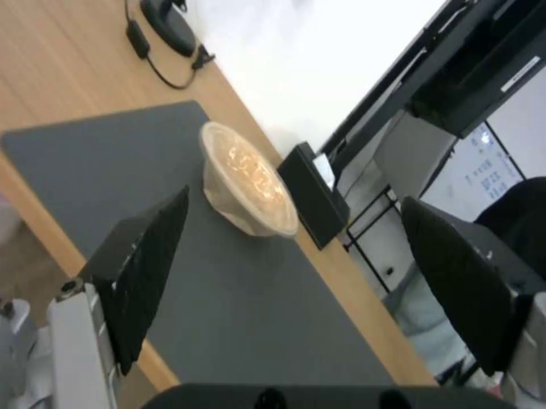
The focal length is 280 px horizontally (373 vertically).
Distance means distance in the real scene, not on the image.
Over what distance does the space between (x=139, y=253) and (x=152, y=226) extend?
0.40 inches

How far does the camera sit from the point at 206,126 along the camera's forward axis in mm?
440

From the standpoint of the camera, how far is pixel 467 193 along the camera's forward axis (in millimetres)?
2495

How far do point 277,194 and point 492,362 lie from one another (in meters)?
0.462

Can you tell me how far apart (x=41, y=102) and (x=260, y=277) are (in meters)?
0.345

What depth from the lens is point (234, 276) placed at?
0.424m

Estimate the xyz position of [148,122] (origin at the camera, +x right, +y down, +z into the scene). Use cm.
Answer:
(-20.2, -9.9, 45.2)

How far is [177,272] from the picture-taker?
34.9cm

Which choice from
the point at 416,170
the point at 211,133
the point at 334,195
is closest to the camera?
the point at 211,133

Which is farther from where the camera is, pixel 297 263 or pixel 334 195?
pixel 334 195

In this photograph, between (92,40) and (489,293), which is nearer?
(489,293)

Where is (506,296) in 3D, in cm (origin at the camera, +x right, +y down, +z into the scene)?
(6.3, 1.9, 7.4)

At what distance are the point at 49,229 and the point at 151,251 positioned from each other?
0.249 meters

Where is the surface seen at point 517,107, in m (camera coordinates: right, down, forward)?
(2.150, -0.629, 2.412)

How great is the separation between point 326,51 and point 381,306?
61.3cm

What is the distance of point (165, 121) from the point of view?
0.491 meters

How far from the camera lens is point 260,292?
45.2 cm

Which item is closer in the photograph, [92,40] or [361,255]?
[92,40]

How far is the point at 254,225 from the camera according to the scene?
0.459 meters

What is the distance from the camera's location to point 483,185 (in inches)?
96.03

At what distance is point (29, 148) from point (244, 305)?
11.37 inches

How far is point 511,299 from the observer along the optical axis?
7.3 cm

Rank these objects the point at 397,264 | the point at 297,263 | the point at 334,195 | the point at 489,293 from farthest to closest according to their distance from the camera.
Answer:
the point at 397,264 > the point at 334,195 > the point at 297,263 > the point at 489,293
